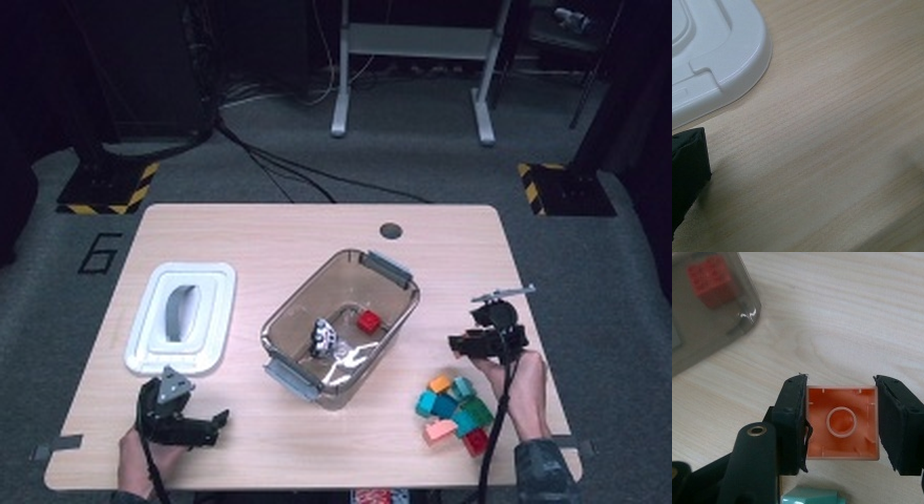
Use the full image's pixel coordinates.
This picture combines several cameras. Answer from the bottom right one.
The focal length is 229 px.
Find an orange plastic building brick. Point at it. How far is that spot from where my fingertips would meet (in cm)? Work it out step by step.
Where the fingertips would meet: pixel (839, 391), depth ≈ 11.2 cm
Orange plastic building brick: pixel (841, 429), depth ≈ 9.3 cm
Ahead = object depth - fingertip depth = 9.3 - 11.2 = -1.9 cm
Right of the fingertips ≈ -0.1 cm
Down from the fingertips ≈ 1.4 cm
Straight-line distance = √(ahead² + right² + down²) = √((-1.9)² + (-0.1)² + 1.4²) = 2.4 cm
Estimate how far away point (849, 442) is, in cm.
9.2
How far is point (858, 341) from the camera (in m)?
0.180
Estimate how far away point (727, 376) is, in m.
0.184
